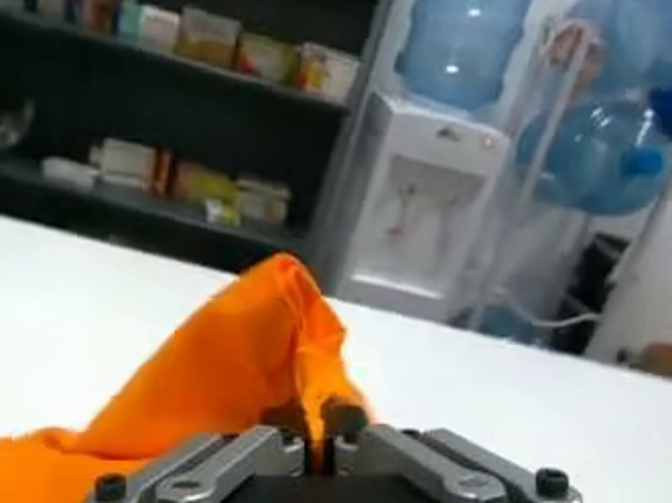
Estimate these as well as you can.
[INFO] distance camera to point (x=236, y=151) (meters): 1.88
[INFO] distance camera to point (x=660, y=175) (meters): 1.54
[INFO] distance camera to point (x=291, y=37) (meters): 1.81
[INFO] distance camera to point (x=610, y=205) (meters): 1.63
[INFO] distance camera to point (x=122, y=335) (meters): 0.48
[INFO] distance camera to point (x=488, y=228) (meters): 2.02
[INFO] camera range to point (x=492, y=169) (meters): 1.60
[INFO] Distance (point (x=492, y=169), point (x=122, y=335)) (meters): 1.27
